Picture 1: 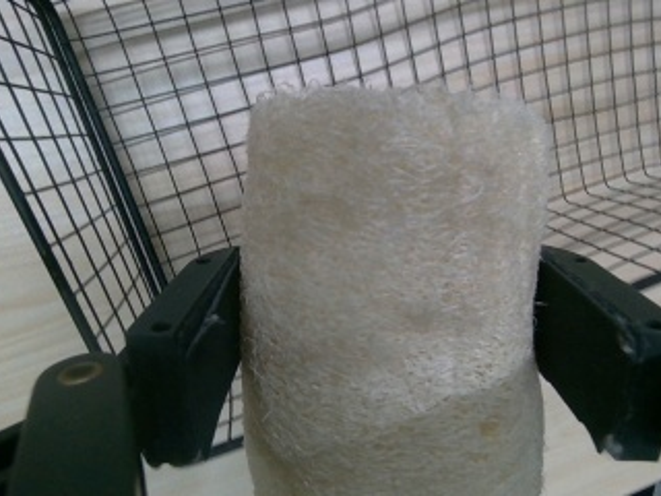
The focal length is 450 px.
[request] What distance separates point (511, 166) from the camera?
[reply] 7.3 cm or so.
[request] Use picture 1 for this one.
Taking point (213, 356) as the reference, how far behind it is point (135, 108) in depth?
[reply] by 10.1 cm
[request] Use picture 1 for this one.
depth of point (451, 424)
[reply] That's 7.5 cm.
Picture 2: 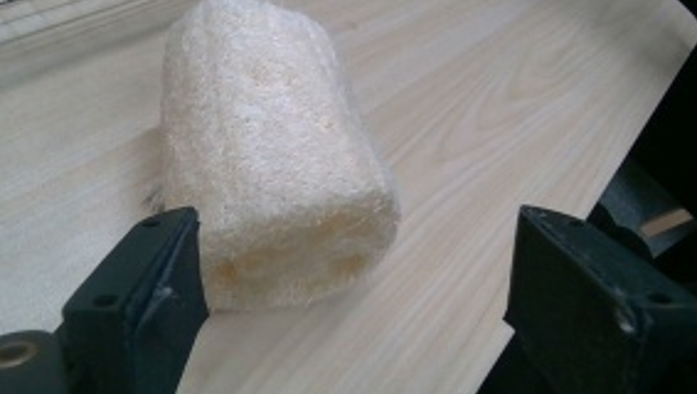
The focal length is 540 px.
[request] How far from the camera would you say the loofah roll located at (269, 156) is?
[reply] About 12.6 cm.
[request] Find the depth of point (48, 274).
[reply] Looks like 14.5 cm.
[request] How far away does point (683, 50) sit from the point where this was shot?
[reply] I'd say 47.1 cm.
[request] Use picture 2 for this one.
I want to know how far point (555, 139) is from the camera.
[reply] It's about 30.6 cm away.
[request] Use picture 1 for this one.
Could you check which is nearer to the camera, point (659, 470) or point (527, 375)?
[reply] The closer one is point (527, 375).
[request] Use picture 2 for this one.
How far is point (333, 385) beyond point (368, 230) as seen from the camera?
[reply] Roughly 3.2 cm.
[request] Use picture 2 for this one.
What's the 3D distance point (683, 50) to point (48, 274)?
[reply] ~51.0 cm
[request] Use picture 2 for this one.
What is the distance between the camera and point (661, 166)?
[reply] Its depth is about 133.6 cm.
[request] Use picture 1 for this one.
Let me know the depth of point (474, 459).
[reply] Its depth is about 7.5 cm.
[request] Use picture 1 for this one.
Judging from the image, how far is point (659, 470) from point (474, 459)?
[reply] Around 32.5 cm.
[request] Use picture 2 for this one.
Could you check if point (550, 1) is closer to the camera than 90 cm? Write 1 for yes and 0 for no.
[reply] 1
